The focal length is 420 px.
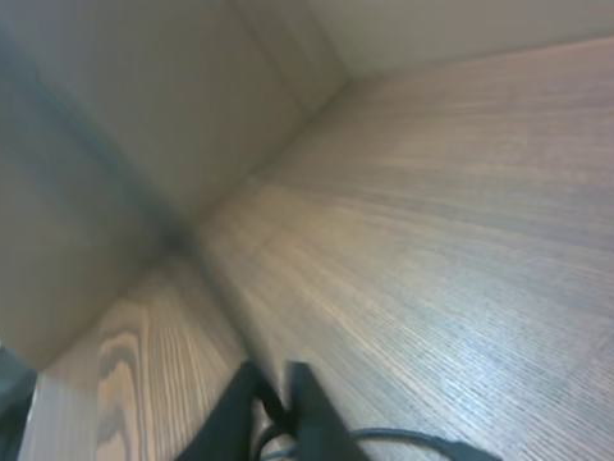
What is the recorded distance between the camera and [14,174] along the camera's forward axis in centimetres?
60.2

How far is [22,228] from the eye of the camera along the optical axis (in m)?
0.622

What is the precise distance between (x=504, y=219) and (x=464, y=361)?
4.78 inches

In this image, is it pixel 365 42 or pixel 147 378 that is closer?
pixel 147 378

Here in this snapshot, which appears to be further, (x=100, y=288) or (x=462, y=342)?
(x=100, y=288)

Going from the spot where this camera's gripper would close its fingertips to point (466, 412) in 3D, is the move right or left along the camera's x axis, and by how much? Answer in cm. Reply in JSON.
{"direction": "right", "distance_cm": 9.6}

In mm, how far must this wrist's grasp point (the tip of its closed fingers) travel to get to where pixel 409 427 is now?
189

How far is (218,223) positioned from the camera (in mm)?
671

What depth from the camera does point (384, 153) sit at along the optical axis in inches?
20.05

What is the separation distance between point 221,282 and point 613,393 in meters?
0.404

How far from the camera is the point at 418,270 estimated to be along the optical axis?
33.8cm

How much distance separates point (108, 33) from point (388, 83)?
1.455 ft

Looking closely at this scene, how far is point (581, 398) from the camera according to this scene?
21.2cm

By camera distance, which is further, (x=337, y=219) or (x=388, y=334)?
(x=337, y=219)

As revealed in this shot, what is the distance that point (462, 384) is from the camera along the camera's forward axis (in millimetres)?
251

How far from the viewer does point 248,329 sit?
16.34 inches

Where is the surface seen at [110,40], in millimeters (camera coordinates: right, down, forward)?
(-304, -294, 617)

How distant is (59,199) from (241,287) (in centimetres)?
37.3

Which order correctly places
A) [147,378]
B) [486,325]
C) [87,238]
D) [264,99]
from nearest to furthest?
[486,325] → [147,378] → [87,238] → [264,99]

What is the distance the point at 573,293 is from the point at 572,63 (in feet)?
0.903

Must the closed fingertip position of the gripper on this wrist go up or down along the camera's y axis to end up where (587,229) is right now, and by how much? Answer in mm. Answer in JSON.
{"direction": "up", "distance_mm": 35}

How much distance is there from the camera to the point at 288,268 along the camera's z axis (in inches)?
17.78

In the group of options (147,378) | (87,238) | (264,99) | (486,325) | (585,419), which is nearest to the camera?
(585,419)

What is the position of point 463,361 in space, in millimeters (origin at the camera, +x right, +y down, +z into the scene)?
(95, 80, 261)

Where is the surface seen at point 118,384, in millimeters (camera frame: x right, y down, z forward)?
(-231, 189, 491)

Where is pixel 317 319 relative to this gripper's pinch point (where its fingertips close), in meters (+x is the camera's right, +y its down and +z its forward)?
(0.016, 0.043, 0.271)

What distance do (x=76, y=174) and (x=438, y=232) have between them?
22.17 inches
